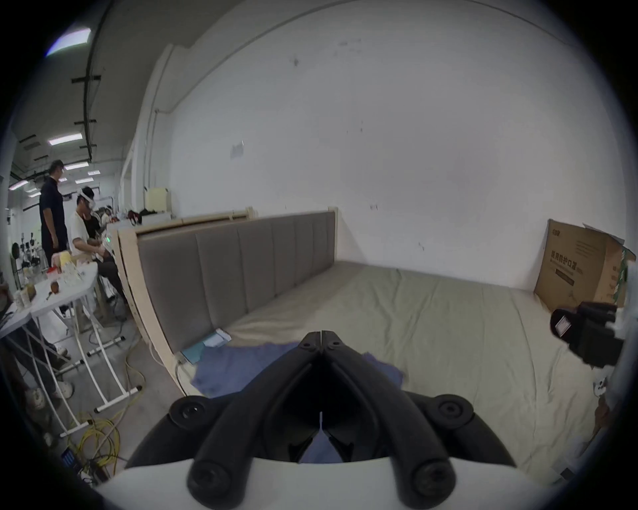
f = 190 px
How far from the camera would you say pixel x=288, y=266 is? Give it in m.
Around 0.855 meters

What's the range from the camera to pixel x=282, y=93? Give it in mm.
Around 1246 millimeters

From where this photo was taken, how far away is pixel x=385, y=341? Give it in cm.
Around 52.0 centimeters

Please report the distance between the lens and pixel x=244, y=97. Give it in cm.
Around 144.7 centimeters

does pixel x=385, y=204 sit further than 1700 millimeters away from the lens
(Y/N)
N

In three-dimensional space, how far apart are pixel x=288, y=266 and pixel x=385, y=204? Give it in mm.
Around 727 millimeters

